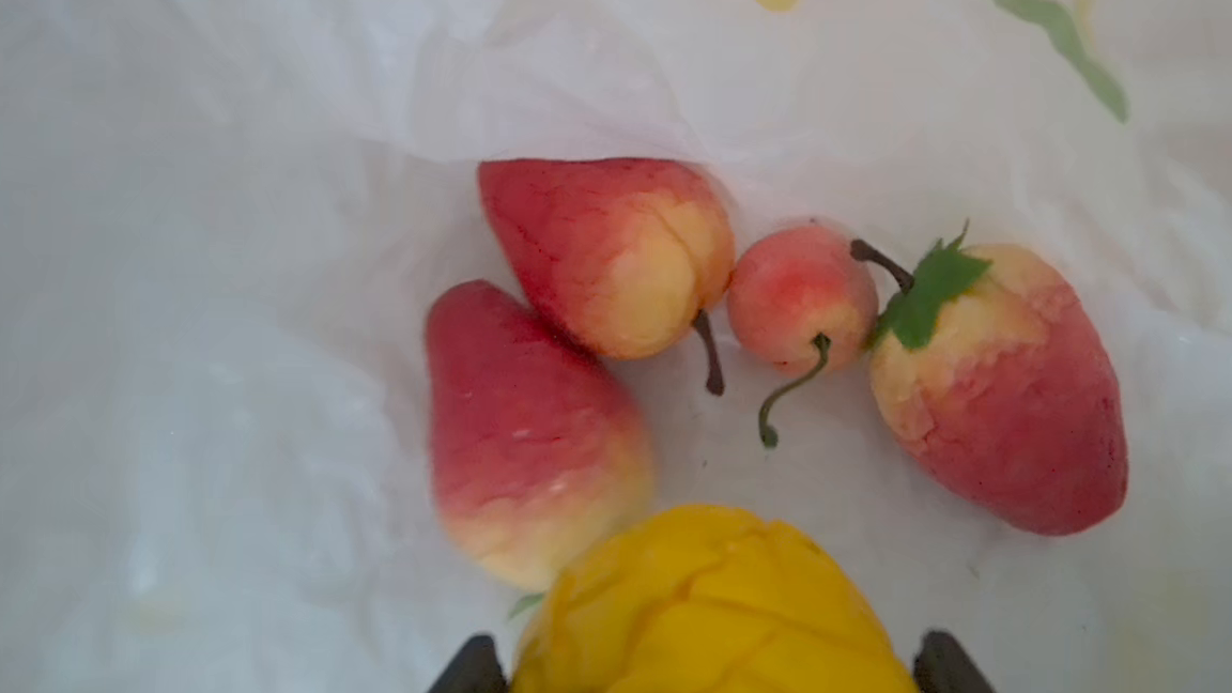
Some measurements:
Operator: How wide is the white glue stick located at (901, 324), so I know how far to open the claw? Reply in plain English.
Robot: This image doesn't seem to have a white glue stick in it.
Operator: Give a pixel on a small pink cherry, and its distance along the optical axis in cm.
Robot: (801, 298), 17.9 cm
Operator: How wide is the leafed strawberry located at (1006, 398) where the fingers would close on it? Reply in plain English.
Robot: Approximately 6.1 cm.
